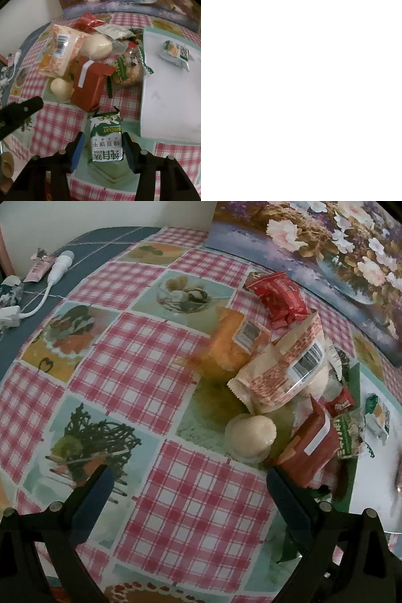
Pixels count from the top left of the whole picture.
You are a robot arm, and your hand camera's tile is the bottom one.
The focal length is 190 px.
- How distant is the surface at column 67, row 314 from the red-checked oilcloth near column 140, row 361 in inches? Format: JSON
- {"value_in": 6.2}
- How far is the red-checked oilcloth near column 140, row 361 from me, looking through this camera in inches? Format: JSON
- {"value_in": 7.5}
- how far is the surface at column 321, row 546 from the surface at column 196, row 465 in real life
Measure in inches. Format: JSON
- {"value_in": 5.1}
- Checking: how far is the surface at column 92, row 514 from the surface at column 255, row 371 in inches? Format: JSON
- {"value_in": 5.9}
- What distance separates the surface at column 92, row 514 from the camera in inches? Format: JSON
- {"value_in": 2.7}
